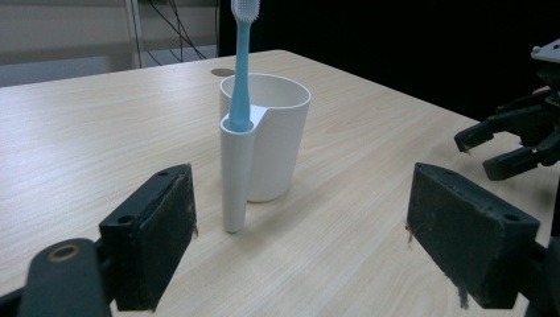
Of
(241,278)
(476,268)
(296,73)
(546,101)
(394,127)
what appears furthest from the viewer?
(296,73)

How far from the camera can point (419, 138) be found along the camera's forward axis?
1.372ft

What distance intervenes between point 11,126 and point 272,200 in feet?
1.00

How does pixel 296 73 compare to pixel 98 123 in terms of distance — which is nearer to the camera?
pixel 98 123

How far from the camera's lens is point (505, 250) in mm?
62

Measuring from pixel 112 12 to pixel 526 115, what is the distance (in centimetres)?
165.4

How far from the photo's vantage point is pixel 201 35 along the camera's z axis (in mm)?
1746

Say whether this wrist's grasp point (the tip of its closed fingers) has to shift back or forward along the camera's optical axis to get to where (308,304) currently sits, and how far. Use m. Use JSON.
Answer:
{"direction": "forward", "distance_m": 0.077}

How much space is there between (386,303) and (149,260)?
183 millimetres

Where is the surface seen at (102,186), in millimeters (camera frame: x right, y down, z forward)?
(-160, 25, 256)

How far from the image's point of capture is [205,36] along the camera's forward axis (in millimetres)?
1767

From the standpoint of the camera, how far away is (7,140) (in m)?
0.29

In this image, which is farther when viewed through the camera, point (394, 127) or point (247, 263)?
point (394, 127)

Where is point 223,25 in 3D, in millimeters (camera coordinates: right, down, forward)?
(-291, -688, 1477)

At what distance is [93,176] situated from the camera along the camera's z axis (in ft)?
0.87

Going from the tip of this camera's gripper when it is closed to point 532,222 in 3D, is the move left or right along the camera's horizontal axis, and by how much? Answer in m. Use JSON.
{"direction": "right", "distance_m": 0.044}

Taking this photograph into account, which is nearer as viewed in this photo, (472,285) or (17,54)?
(472,285)

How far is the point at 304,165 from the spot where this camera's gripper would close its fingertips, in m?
0.21

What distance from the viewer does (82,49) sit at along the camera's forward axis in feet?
4.51

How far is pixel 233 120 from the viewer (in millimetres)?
168

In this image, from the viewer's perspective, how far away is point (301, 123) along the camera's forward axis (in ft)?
0.77

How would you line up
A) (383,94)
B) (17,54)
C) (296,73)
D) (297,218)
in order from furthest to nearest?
(17,54) → (296,73) → (383,94) → (297,218)

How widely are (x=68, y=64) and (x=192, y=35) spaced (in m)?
0.66

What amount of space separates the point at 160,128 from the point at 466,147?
372 millimetres

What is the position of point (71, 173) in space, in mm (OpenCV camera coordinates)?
(-194, 14, 265)

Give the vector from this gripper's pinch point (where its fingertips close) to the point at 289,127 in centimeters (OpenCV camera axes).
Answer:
(-0.2, -3.2, 11.0)

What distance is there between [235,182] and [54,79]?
5.484 ft
